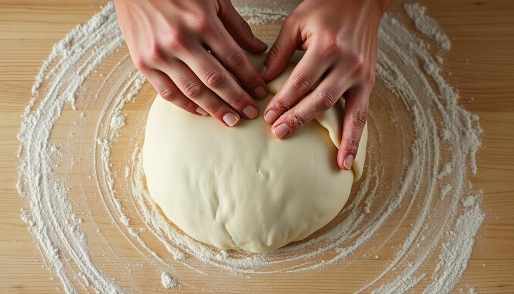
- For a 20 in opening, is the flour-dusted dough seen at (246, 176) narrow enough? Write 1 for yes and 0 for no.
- 1
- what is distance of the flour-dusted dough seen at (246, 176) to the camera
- 67.7 cm.
